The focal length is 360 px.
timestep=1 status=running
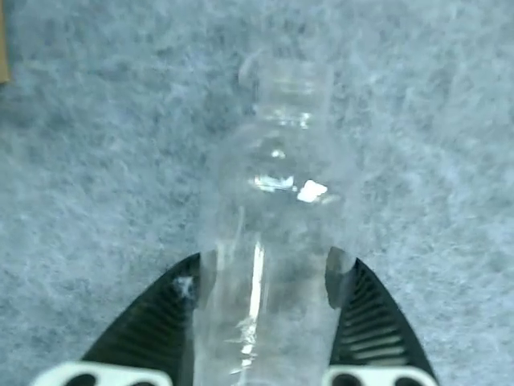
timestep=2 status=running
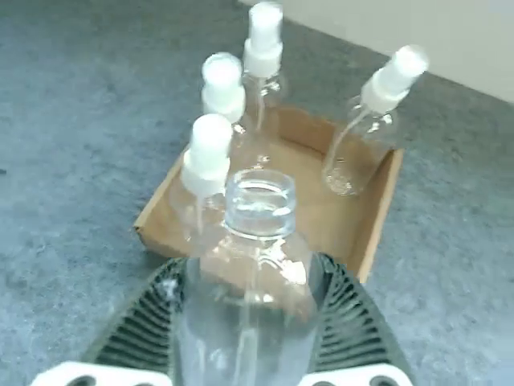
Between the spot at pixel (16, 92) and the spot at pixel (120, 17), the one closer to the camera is the spot at pixel (16, 92).
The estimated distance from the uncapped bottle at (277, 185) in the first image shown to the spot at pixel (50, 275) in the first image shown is 91 millimeters.
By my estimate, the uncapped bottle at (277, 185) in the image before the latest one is 107 millimeters from the camera.
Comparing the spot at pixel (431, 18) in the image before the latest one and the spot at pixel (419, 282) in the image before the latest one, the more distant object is the spot at pixel (419, 282) in the image before the latest one.
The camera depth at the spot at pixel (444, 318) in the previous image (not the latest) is 134 millimeters.
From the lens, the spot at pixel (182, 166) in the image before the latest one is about 113 millimeters away.
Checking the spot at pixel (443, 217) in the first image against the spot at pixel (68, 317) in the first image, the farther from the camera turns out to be the spot at pixel (68, 317) in the first image.
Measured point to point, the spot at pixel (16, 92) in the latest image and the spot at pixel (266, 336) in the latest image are 360 millimeters apart.
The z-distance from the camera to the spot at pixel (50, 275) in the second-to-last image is 131 millimeters.
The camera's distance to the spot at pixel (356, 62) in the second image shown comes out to 399 millimeters.
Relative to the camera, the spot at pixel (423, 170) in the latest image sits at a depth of 333 millimeters.
